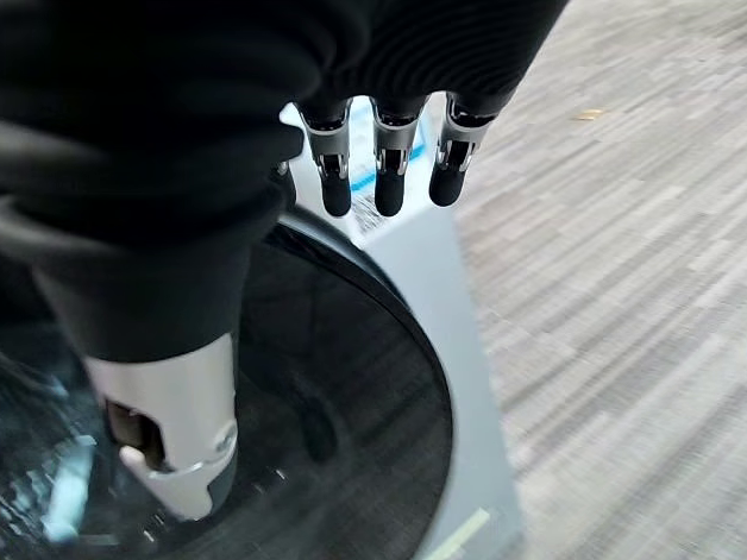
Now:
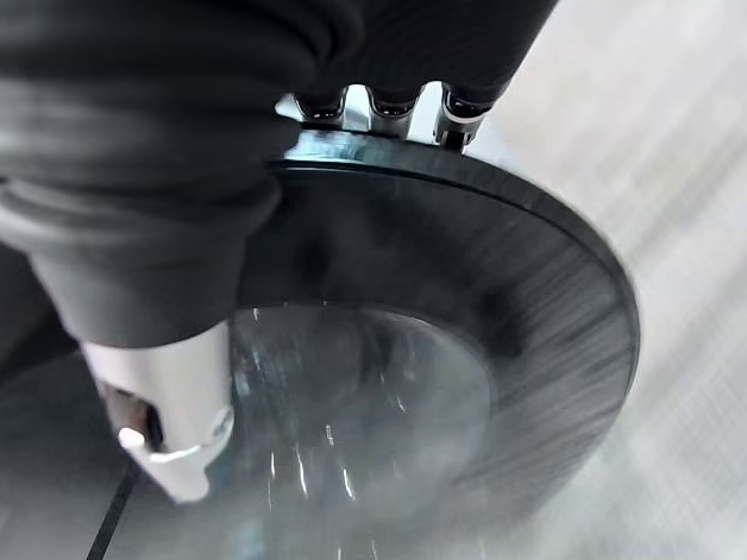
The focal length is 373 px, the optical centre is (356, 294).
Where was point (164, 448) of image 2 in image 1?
on the gripper
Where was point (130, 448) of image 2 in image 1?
on the gripper
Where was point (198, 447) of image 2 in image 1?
on the gripper
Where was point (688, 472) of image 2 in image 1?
out of view
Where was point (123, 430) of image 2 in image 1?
on the gripper
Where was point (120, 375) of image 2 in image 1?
on the gripper
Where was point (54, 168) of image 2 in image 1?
on the gripper
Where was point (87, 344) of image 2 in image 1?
on the gripper
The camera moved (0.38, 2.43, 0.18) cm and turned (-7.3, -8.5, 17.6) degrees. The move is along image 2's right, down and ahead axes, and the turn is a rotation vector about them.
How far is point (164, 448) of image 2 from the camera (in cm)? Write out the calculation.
Same point in image 1: it moves with the camera, so can't triangulate
Depth by eye ≈ 7.7 cm
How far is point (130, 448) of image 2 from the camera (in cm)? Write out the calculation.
Same point in image 1: it moves with the camera, so can't triangulate
Depth by eye ≈ 7.6 cm
